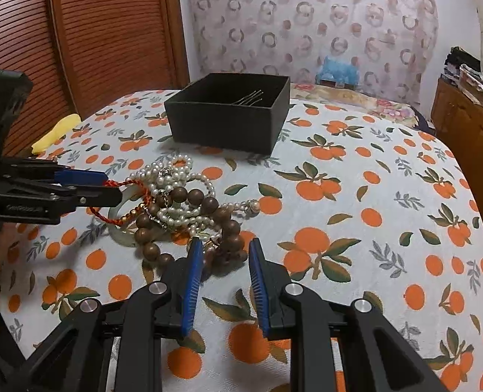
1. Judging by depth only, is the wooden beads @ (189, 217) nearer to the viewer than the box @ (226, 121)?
yes
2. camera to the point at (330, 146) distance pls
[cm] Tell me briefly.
Along the camera's viewing axis, the point at (330, 146) is 25.8 cm out.
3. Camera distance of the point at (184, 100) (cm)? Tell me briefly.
The estimated depth of the point at (184, 100) from the camera is 27.6 cm.
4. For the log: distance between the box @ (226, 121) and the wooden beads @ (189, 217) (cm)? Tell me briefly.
From the box @ (226, 121) to the wooden beads @ (189, 217) it is 11.4 cm.
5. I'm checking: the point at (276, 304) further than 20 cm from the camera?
no
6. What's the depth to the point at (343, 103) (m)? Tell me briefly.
The distance between the lens and the point at (343, 103) is 1.104 m.
